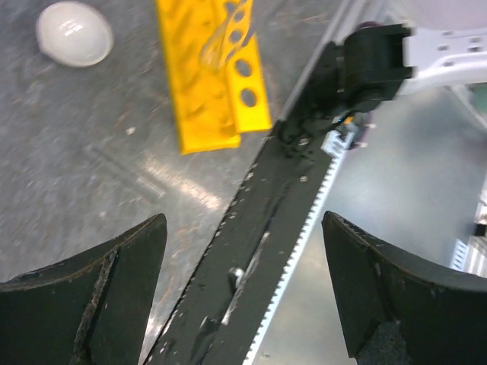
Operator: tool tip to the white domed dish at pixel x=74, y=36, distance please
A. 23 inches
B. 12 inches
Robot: B
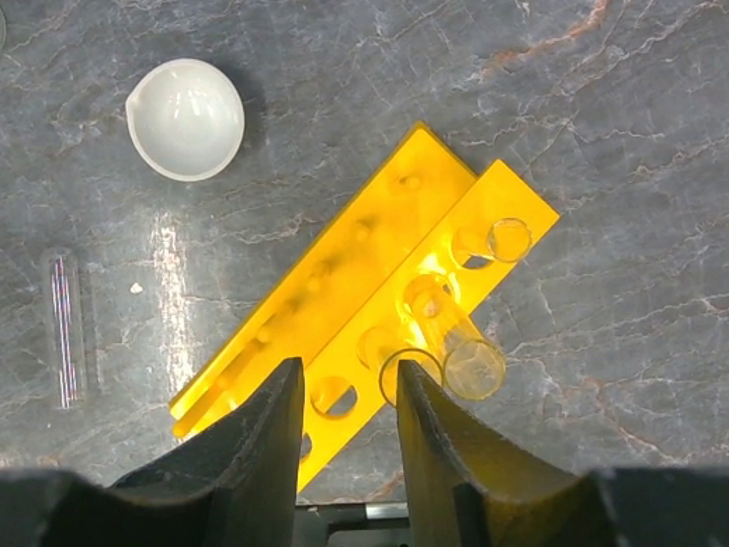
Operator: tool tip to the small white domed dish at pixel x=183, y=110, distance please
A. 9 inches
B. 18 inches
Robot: A
